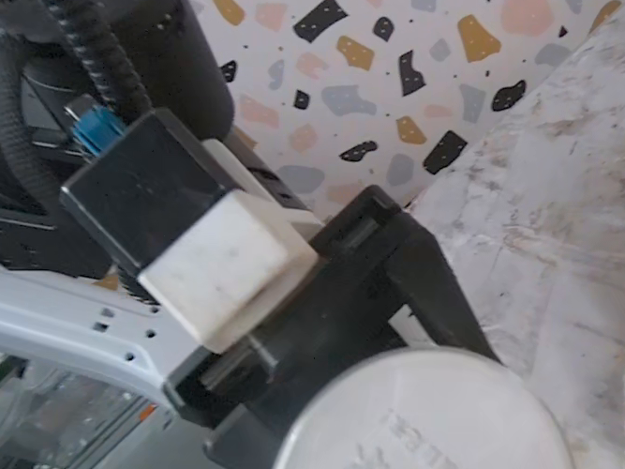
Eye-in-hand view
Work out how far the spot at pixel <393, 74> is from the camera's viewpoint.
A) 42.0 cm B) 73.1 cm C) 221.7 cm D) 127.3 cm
B)
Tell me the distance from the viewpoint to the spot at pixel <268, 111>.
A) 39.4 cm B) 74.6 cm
B)
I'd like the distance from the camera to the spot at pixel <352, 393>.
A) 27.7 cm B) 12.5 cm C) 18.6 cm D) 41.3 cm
B)
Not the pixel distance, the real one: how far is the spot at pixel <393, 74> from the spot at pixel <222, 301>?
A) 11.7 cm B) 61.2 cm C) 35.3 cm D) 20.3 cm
B)
